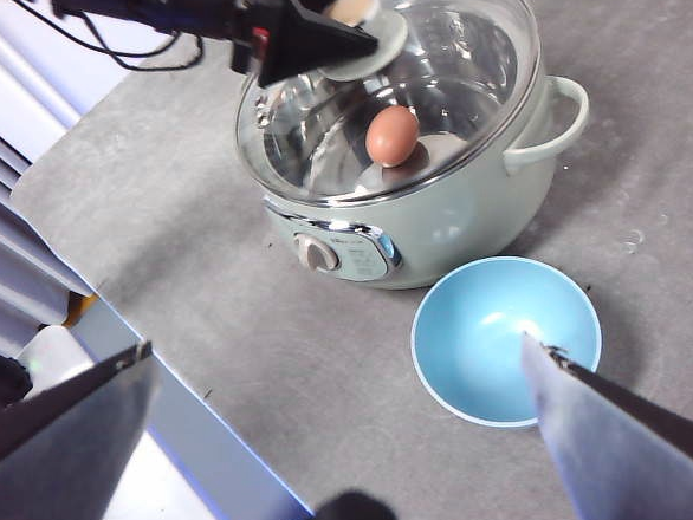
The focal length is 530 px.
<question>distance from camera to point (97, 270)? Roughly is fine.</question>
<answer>62 centimeters</answer>
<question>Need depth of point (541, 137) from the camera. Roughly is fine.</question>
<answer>36 centimeters</answer>
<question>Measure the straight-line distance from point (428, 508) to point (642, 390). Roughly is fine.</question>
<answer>16 centimeters</answer>
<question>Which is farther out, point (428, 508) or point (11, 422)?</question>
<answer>point (428, 508)</answer>
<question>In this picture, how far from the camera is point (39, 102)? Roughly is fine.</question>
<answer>144 centimeters</answer>
